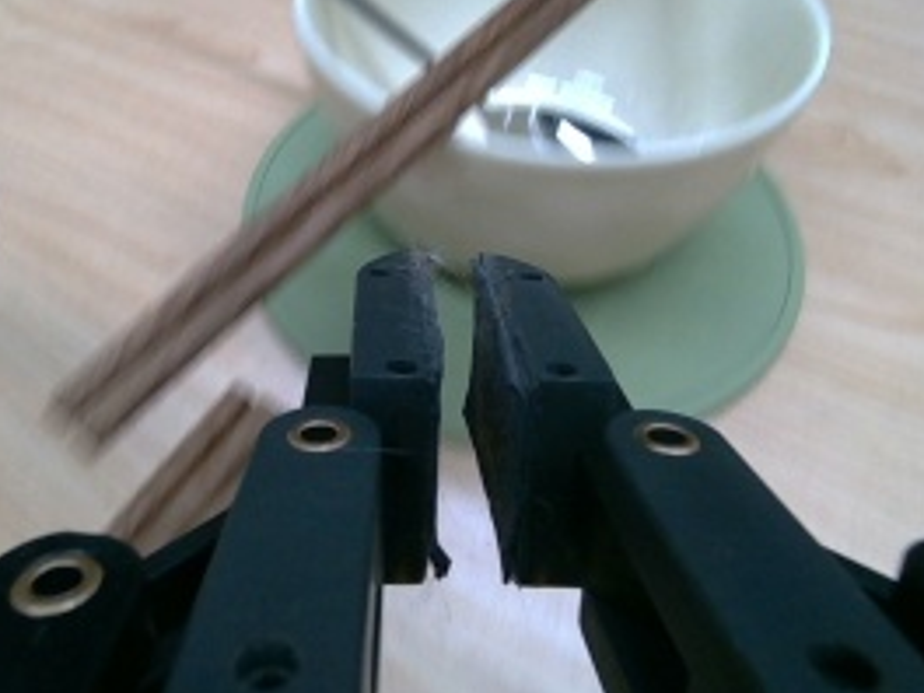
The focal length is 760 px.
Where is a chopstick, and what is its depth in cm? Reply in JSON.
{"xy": [225, 285], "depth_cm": 11.6}
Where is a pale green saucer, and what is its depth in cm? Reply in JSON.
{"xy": [691, 320], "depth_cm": 19.8}
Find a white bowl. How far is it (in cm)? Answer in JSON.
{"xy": [684, 61], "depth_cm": 21.3}
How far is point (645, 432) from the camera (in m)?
0.071
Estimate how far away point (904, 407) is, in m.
0.185
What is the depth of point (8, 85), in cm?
27.5
